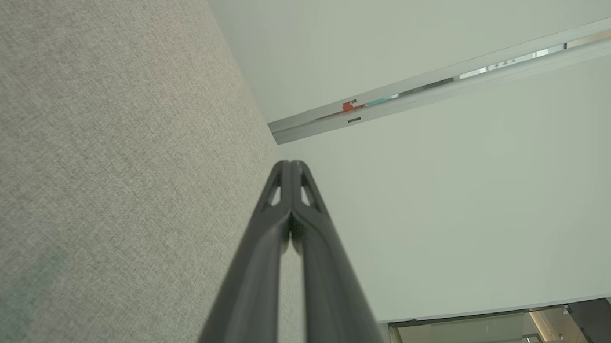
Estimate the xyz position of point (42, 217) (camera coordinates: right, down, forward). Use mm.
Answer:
(-125, 23, 124)

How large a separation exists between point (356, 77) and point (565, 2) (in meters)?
0.448

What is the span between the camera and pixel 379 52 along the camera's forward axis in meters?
0.660

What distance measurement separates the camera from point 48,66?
0.136 metres

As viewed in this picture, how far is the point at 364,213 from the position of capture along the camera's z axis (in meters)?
0.948

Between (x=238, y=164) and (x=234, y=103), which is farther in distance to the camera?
(x=234, y=103)

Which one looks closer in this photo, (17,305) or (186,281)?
(17,305)

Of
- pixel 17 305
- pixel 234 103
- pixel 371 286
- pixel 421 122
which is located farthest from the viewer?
pixel 371 286

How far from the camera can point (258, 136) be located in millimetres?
388

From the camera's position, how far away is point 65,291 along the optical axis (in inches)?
5.08

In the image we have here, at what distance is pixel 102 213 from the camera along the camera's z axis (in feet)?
0.499

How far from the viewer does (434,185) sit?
2.853 feet

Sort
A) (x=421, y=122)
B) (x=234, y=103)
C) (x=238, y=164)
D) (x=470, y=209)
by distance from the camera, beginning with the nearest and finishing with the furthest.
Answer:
(x=238, y=164) < (x=234, y=103) < (x=421, y=122) < (x=470, y=209)

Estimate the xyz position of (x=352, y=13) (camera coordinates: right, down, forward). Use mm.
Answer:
(107, -353, 614)

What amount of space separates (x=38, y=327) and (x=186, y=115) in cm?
17.2

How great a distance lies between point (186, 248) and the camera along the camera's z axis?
207mm

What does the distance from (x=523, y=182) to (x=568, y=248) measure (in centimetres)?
35.4

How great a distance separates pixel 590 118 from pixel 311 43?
2.389ft

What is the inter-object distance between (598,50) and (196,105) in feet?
2.891

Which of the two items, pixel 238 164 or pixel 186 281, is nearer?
pixel 186 281

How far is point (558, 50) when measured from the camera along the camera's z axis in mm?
643

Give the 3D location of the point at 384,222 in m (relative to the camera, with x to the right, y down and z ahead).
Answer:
(0.259, 0.165, 0.964)

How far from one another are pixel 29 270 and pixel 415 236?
40.11 inches
